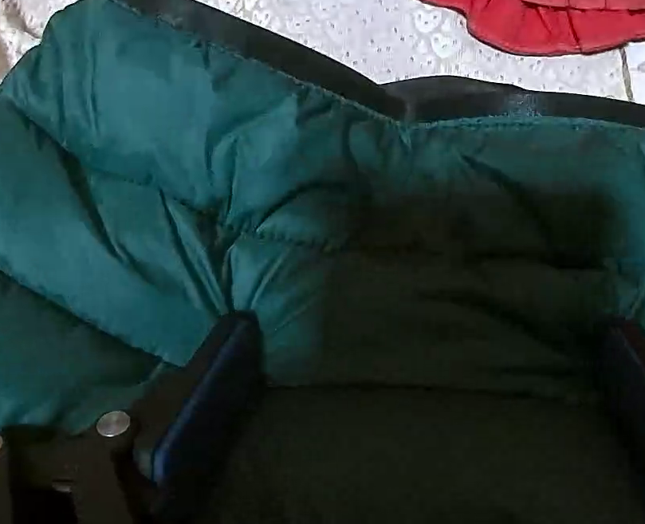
Point to the big green puffer jacket, then give the depth in centimeters.
Answer:
(135, 162), 12.1 centimeters
I want to know how far the surface at (577, 181) is from the camera. Use centimeters. Digits only.
Answer:
10.4
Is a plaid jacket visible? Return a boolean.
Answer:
False
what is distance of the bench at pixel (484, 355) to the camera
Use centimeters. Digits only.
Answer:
Not found.
How much distance separates the camera from the surface at (159, 235)? Use centimeters. Digits only.
Answer:
11.8
